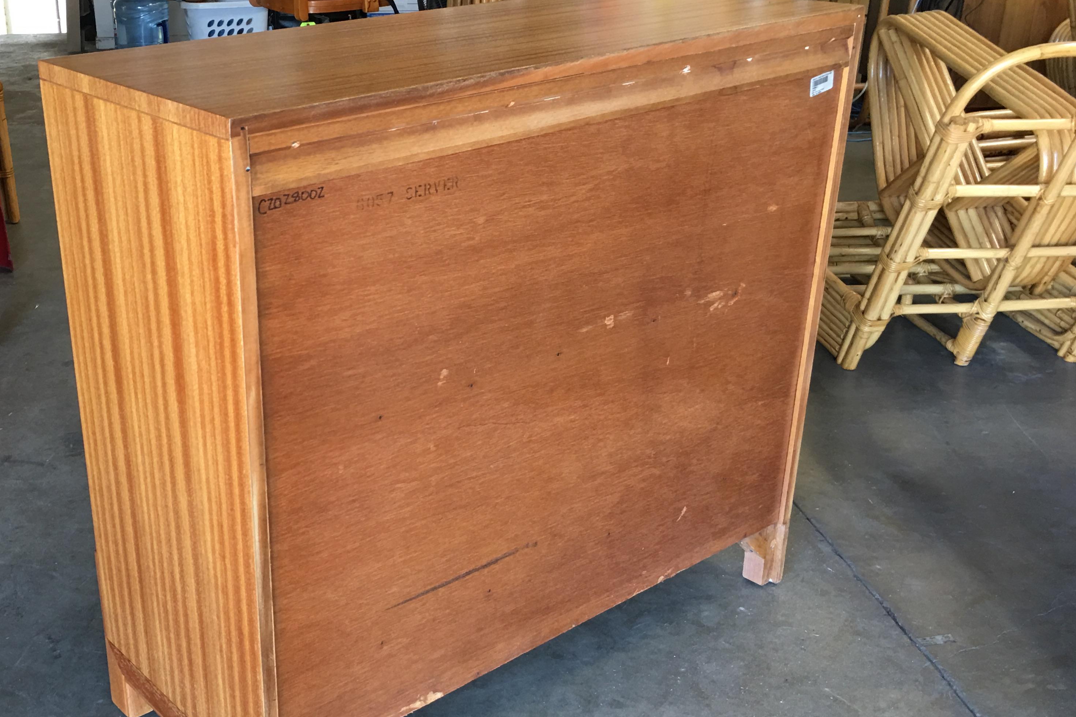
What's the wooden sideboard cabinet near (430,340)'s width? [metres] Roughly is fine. That'd be about 1.23 metres.
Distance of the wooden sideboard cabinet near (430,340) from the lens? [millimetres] It's 2008 millimetres away.
